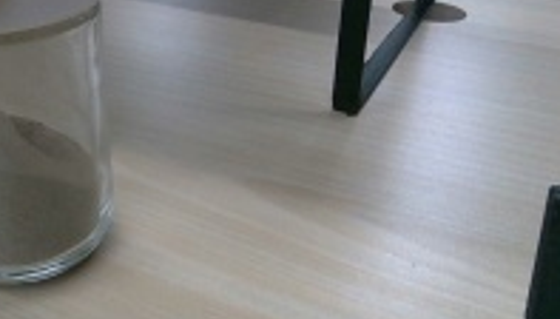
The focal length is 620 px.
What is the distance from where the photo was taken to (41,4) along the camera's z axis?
13.9 centimetres

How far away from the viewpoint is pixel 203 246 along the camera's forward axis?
0.638ft

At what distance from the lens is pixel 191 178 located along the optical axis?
22.9 cm

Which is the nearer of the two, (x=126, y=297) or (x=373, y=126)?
(x=126, y=297)

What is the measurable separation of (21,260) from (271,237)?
0.257 ft

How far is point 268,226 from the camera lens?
0.207 meters

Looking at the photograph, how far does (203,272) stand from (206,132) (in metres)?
0.089

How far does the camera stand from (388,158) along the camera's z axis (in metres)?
0.254

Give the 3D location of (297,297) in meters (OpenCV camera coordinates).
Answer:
(0.004, 0.040, 0.180)

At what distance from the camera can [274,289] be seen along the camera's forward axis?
0.182m

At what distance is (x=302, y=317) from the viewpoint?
173 millimetres

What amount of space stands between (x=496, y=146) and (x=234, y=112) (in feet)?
0.360

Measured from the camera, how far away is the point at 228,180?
22.9 centimetres

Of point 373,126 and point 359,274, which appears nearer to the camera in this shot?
point 359,274

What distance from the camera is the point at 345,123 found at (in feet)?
0.900

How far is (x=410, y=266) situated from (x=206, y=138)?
101 mm

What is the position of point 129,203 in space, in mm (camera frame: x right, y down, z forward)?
(-52, 15, 209)

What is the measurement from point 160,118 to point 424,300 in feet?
0.443

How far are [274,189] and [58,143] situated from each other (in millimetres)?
89

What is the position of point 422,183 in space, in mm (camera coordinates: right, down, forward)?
(51, 9, 239)
